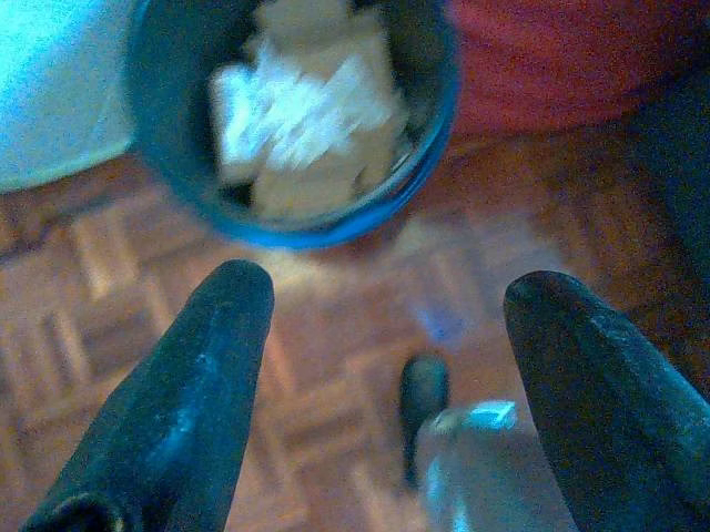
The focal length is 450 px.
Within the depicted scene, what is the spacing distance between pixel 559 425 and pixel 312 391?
1.961 ft

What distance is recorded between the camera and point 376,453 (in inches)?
25.08

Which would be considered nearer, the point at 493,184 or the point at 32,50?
the point at 32,50

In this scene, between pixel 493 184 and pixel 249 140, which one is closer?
pixel 249 140

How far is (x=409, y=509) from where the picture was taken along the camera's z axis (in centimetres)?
63.0

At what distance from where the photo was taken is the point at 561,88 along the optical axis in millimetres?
544

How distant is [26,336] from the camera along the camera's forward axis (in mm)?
682

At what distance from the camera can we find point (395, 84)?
0.514m

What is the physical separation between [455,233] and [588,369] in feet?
1.942

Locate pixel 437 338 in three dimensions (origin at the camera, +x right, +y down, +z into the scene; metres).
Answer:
(0.116, 0.104, 0.641)

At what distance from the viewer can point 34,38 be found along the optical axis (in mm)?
435

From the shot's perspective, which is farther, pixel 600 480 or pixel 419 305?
pixel 419 305

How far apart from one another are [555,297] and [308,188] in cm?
44.7

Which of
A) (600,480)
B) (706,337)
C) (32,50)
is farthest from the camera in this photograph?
(706,337)

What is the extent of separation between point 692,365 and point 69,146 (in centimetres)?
91.8

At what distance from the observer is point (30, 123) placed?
0.544m

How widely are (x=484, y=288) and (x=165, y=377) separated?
61.7 cm

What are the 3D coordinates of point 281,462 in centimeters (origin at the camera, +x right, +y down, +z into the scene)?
(-10.7, 28.3, 64.4)

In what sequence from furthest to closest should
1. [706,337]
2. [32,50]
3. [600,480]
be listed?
[706,337] > [32,50] > [600,480]

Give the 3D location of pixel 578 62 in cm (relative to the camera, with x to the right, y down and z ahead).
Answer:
(25.4, -23.2, 50.7)

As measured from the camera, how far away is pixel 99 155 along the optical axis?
668 mm

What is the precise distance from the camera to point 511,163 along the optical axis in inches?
25.52

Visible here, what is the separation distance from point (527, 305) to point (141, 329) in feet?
2.250
